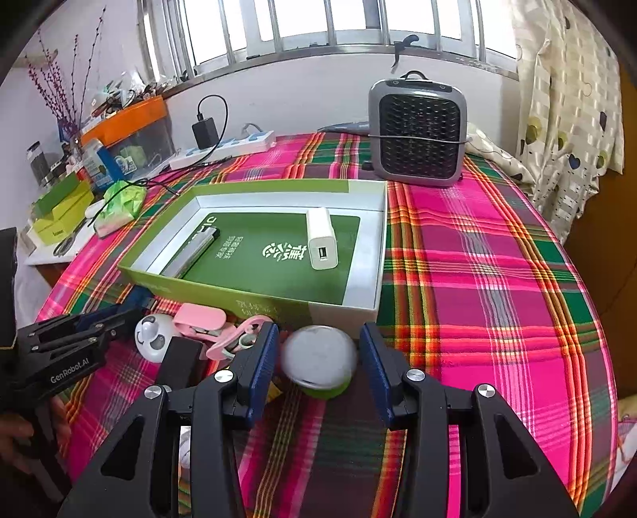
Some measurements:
If the black grille were turned to face toward the grey lid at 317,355, which way would it face in the image, left or right? Answer: left
From the camera's viewpoint, would 'go left of the grey lid' be a good hint for finding the black grille? Answer: no
If the camera may only move in a straight line, which of the grey lid or the white charger cube at 321,240 is the longer trip to bump? Answer: the white charger cube
Imagine walking toward the camera from a point far beyond both objects along its line of sight. Which would you reach first, the white charger cube at 321,240 or the grey lid? Answer: the white charger cube
